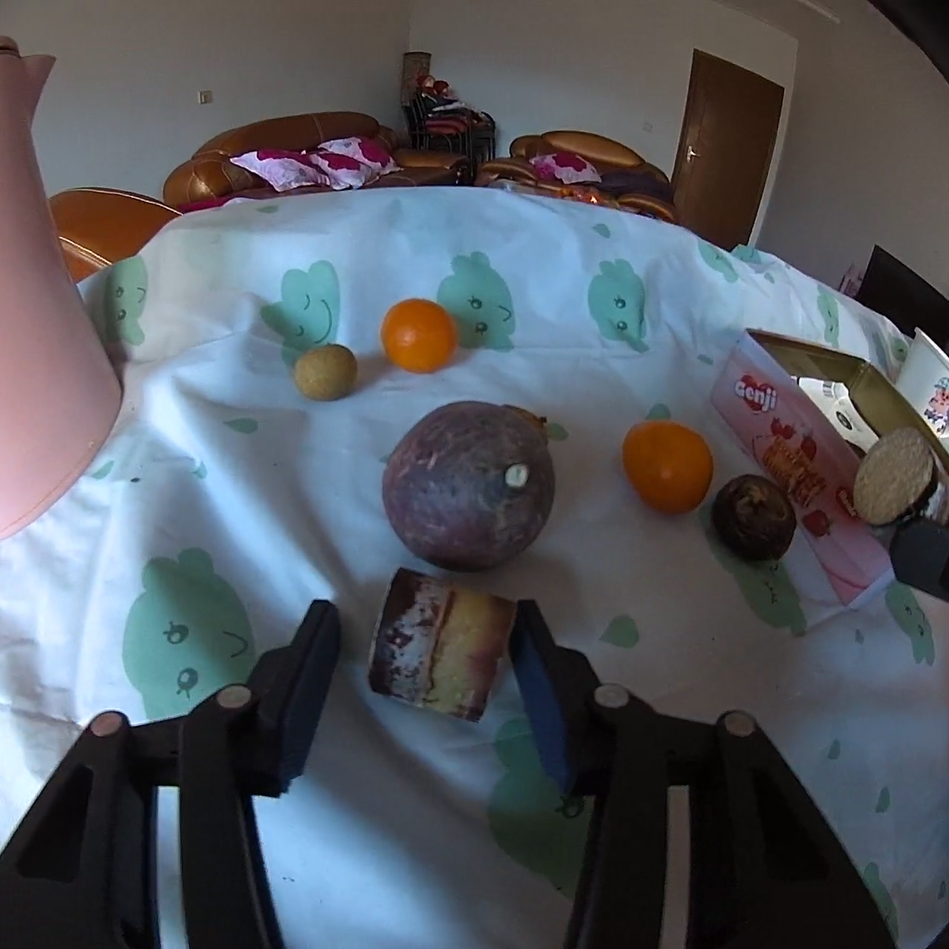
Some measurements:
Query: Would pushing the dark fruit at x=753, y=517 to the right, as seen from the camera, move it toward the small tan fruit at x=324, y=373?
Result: no
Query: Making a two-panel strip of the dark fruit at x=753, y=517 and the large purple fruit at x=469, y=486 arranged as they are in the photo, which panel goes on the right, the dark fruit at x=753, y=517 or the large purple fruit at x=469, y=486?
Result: the dark fruit
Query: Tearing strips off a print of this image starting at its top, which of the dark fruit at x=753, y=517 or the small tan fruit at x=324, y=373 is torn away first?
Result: the small tan fruit
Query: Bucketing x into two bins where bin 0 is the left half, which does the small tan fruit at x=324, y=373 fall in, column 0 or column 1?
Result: column 0
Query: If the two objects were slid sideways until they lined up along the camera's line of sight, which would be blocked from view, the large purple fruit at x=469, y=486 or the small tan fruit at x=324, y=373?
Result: the small tan fruit
